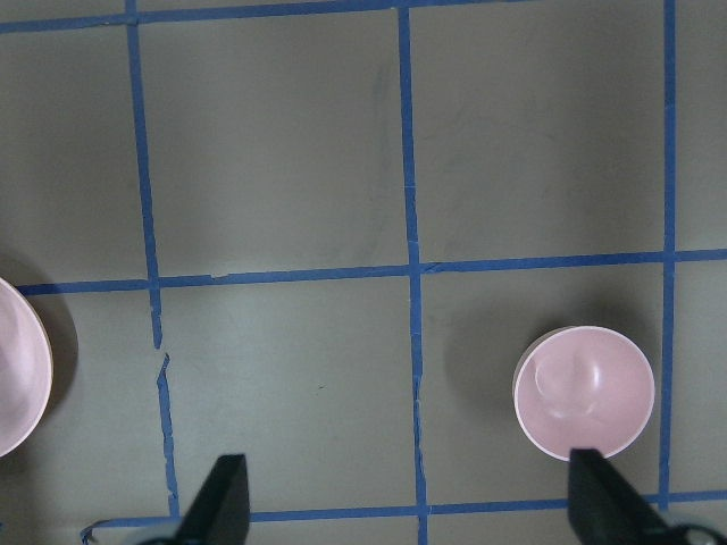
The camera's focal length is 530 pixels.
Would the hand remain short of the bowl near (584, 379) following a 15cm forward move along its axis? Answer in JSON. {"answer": true}
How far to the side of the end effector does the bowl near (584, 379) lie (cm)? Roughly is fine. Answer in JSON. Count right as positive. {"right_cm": 19}
